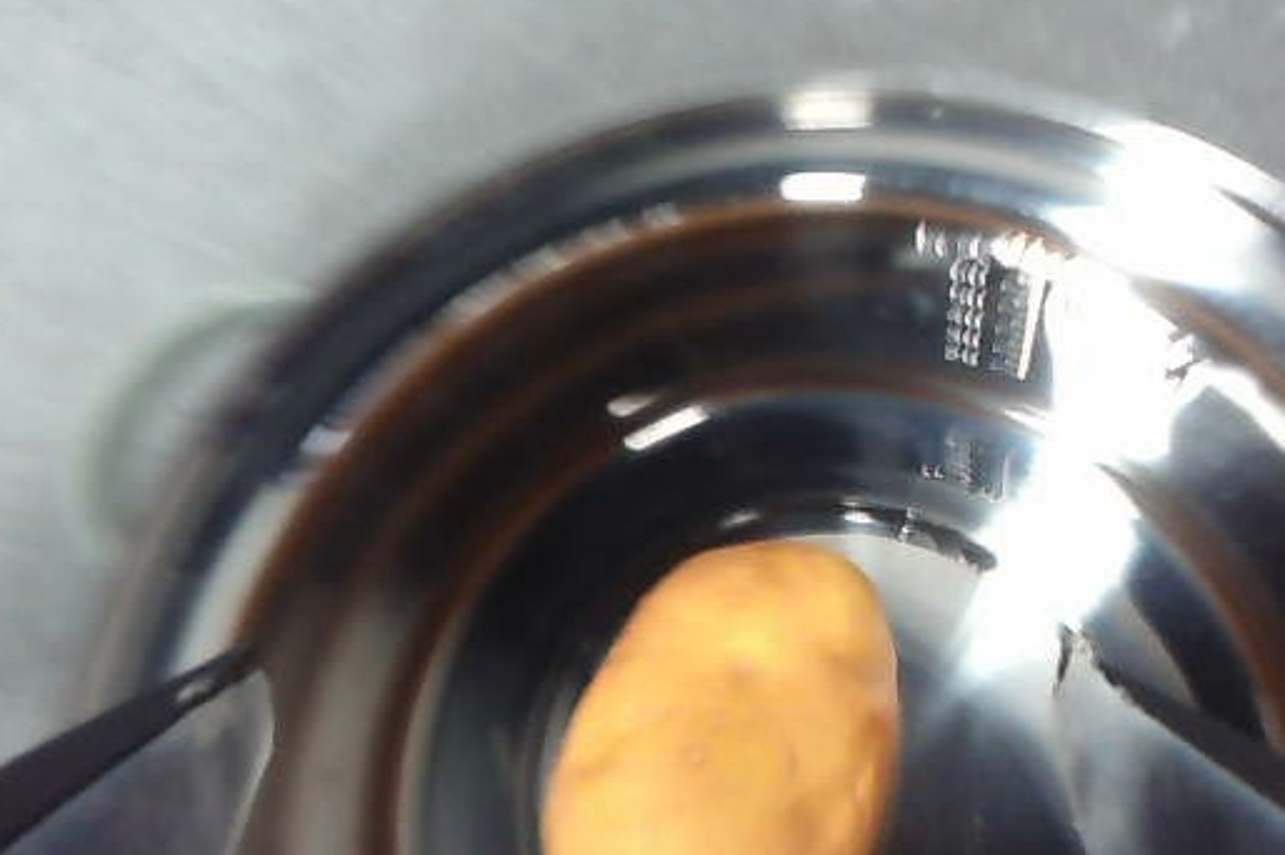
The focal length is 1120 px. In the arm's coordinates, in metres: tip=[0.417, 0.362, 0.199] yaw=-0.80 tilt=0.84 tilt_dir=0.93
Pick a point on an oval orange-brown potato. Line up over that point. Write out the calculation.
Oval orange-brown potato: at (726, 768)
Where the gripper would land: (728, 780)
Offset right in the image ≈ 0.000 m
Offset up in the image ≈ 0.001 m
Image right, in the arm's axes = (cos(yaw), sin(yaw)) = (cos(-0.80), sin(-0.80)) = (0.697, -0.717)
Image up, in the arm's axes = (-sin(yaw), cos(yaw)) = (0.717, 0.697)
Move = offset right * image right + offset up * image up = 0.000 * (0.697, -0.717) + 0.001 * (0.717, 0.697) = (0.001, 0.001) m
New position = tip + move = (0.417, 0.362) + (0.001, 0.001) = (0.418, 0.363) m
Length of the move = sqrt(0.001^2 + 0.001^2) = 0.001 m
Lined up to begin with (within 0.02 m)? 0.001 < 0.02, so yes
